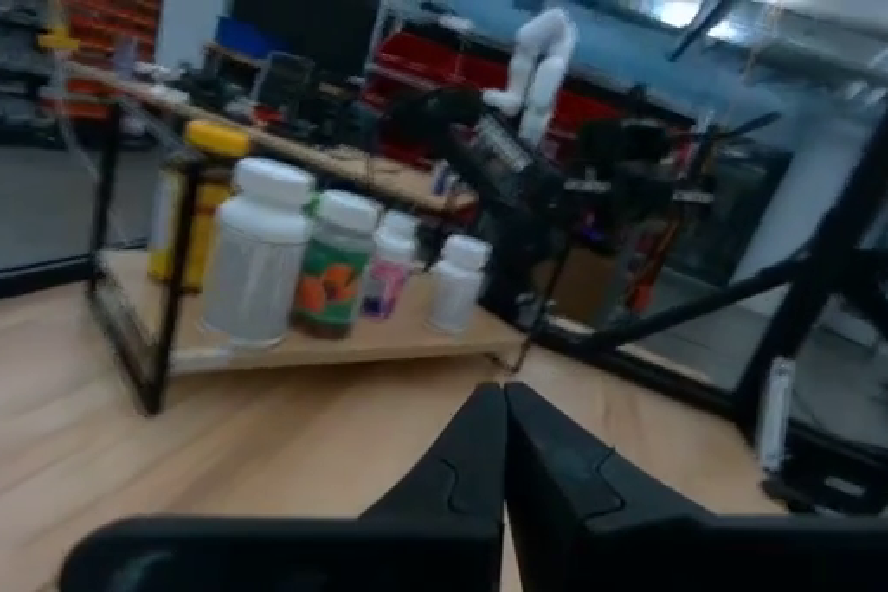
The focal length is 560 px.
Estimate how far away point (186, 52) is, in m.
4.214
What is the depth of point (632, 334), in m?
0.769
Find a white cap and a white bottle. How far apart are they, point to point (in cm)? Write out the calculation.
White cap: pixel (272, 180), depth ≈ 37.3 cm
White bottle: pixel (265, 227), depth ≈ 38.1 cm
Gap across the image ≈ 3.1 cm
Depth gap = 38.1 − 37.3 = 0.8 cm
Total distance = √(gap across the image² + depth gap²) = √(3.1² + 0.8²) = 3.2 cm
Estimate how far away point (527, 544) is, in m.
0.084
